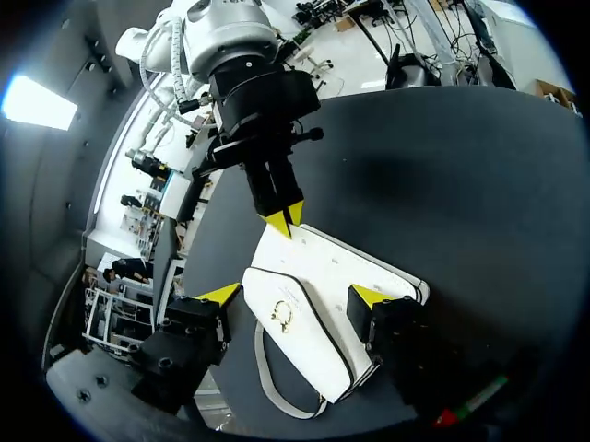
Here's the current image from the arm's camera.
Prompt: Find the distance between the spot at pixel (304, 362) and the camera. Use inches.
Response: ~5.9 in.

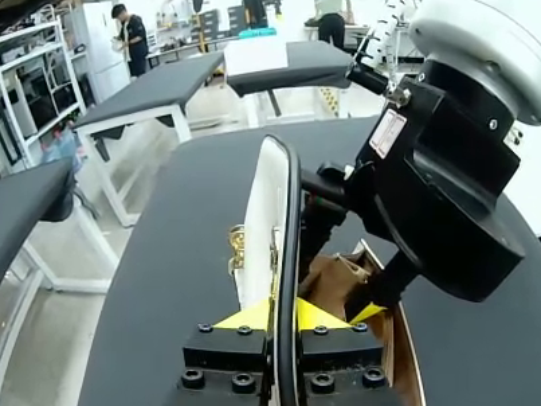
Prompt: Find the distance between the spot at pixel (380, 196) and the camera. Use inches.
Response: ~5.0 in.

